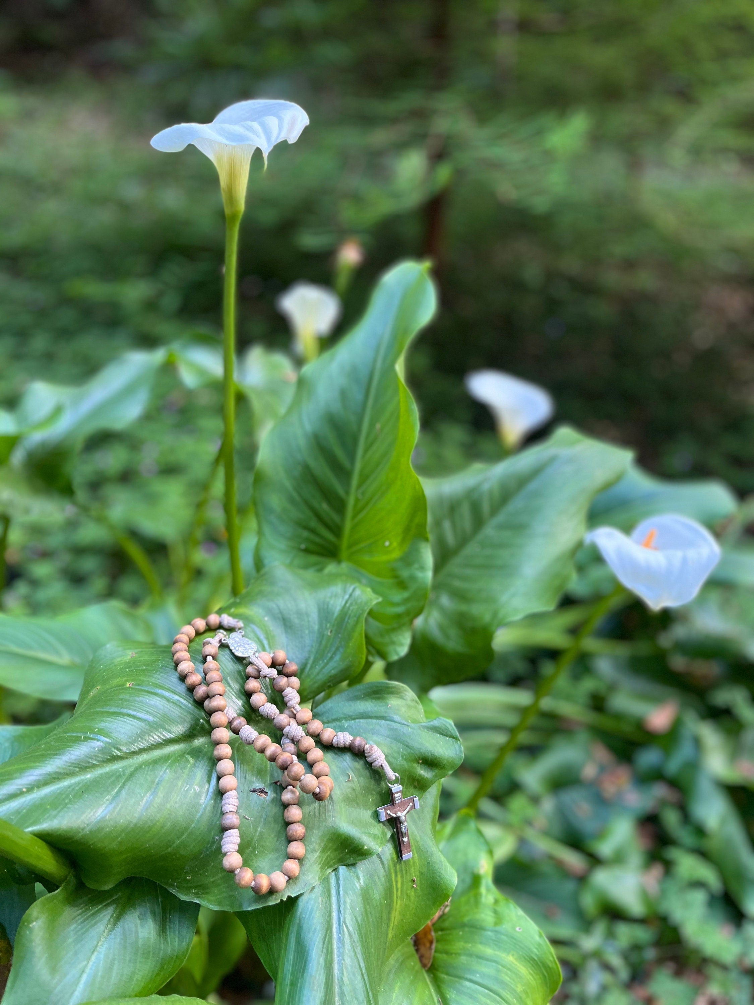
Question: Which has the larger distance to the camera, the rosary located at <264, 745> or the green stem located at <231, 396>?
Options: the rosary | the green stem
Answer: the green stem

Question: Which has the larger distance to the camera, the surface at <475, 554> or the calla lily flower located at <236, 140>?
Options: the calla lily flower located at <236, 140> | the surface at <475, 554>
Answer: the surface at <475, 554>

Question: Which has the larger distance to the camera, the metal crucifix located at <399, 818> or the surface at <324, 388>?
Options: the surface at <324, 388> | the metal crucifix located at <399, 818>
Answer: the surface at <324, 388>

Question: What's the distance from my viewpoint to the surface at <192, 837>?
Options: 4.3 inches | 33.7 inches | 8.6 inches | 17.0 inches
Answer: 17.0 inches

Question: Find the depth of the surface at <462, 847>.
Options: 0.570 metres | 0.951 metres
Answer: 0.570 metres

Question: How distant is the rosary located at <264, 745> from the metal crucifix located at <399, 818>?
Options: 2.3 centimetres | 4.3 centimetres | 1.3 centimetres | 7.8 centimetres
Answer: 7.8 centimetres

